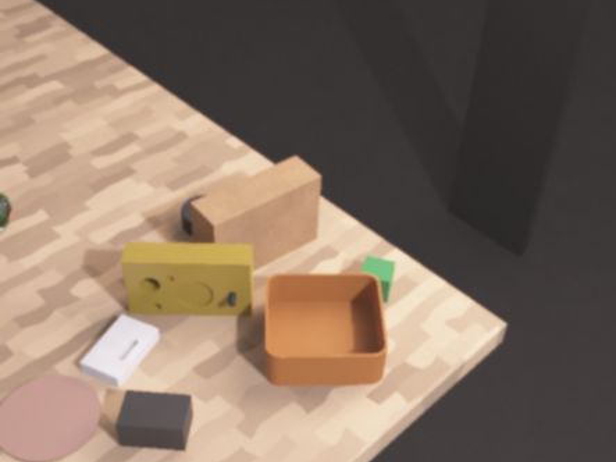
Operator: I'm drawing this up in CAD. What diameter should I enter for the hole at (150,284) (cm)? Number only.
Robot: 2
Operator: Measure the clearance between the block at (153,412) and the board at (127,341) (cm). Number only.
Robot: 3
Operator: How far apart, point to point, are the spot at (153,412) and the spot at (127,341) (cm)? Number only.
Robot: 10
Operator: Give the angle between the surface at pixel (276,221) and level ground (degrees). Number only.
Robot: 90
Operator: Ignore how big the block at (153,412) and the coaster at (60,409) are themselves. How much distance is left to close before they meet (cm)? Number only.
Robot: 2
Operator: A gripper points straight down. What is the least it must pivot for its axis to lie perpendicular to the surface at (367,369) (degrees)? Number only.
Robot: 90
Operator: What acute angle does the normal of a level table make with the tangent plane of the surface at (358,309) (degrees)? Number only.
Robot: 89
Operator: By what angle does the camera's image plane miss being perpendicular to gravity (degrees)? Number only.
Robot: 48
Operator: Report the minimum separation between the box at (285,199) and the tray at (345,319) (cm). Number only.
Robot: 5
